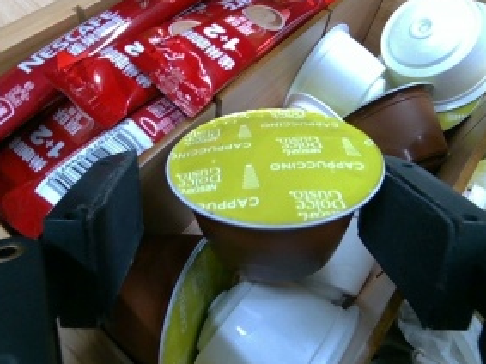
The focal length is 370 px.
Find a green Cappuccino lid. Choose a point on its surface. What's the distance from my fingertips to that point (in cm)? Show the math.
Where the fingertips would meet: pixel (250, 188), depth ~ 11.2 cm
Green Cappuccino lid: pixel (279, 169), depth ~ 7.8 cm
Ahead = object depth - fingertip depth = 7.8 - 11.2 = -3.4 cm
Right of the fingertips ~ 0.3 cm
Down from the fingertips ~ -0.6 cm
Total distance = sqrt(ahead**2 + right**2 + down**2) = sqrt((-3.4)**2 + 0.3**2 + (-0.6)**2) = 3.5 cm
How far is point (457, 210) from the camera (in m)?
0.064
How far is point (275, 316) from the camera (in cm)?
9.8
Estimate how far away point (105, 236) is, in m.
0.070
